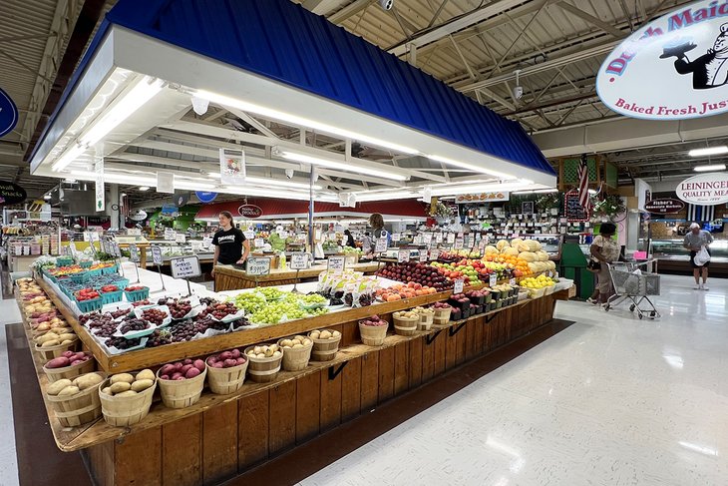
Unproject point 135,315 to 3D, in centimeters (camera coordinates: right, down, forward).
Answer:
(-160, 51, 251)

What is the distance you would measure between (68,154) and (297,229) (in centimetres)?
1839

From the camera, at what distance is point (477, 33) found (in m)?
5.54

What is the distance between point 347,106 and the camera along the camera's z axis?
275 cm

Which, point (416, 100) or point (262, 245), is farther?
point (262, 245)

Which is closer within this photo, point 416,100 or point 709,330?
point 416,100

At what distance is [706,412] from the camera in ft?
11.5

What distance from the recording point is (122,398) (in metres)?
1.86

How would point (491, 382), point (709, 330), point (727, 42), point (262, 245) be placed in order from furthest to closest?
point (262, 245) → point (709, 330) → point (491, 382) → point (727, 42)

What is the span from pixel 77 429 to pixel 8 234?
74.1ft

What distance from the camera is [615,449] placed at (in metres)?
2.90

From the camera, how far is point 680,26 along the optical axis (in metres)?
3.05

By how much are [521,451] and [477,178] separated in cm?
439

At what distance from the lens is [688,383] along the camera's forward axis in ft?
13.8

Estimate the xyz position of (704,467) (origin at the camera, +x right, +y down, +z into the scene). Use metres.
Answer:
(2.55, 1.68, 2.69)

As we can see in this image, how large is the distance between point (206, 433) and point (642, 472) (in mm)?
3123

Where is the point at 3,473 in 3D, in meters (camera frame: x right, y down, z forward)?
(-2.49, 1.59, 2.49)

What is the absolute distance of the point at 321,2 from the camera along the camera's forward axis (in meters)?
4.22

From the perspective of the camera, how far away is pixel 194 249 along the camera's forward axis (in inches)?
426

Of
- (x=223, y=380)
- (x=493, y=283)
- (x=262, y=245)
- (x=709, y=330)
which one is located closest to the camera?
(x=223, y=380)

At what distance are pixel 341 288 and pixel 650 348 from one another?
5.01 metres

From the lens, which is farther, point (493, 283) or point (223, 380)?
point (493, 283)

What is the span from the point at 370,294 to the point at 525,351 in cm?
295
